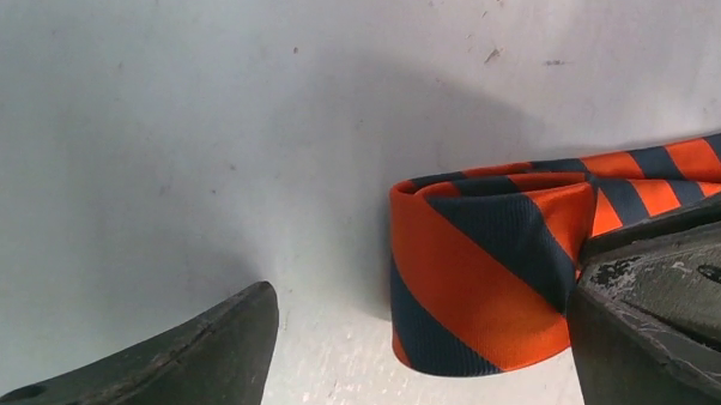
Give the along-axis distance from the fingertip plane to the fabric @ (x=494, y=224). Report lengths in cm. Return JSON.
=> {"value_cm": 0.6}
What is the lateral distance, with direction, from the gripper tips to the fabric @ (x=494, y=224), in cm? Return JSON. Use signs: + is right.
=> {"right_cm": 2.0}
